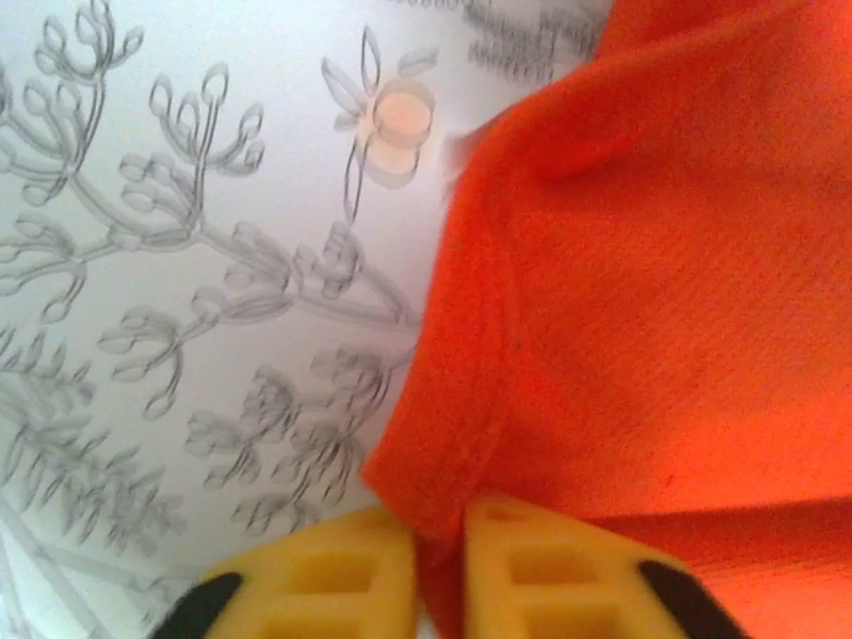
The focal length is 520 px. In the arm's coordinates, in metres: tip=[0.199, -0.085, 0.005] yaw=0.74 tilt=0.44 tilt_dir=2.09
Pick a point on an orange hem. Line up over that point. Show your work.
Orange hem: at (453, 439)
Spot straight below the gripper: (440, 510)
Gap right in the picture ≈ 0.001 m
Gap up in the picture ≈ 0.016 m
Picture right, in the arm's axes = (cos(yaw), sin(yaw)) = (cos(0.74), sin(0.74)) = (0.738, 0.674)
Picture up, in the arm's axes = (-sin(yaw), cos(yaw)) = (-0.674, 0.738)
Move = gap right × picture right + gap up × picture up = 0.001 × (0.738, 0.674) + 0.016 × (-0.674, 0.738) = (-0.010, 0.012) m
Goal = tip + move = (0.199, -0.085) + (-0.010, 0.012) = (0.189, -0.073) m
Distance to move = √((-0.010)² + 0.012²) = 0.016 m
Lined up to begin with (within 0.02 m)? 0.016 < 0.02, so yes
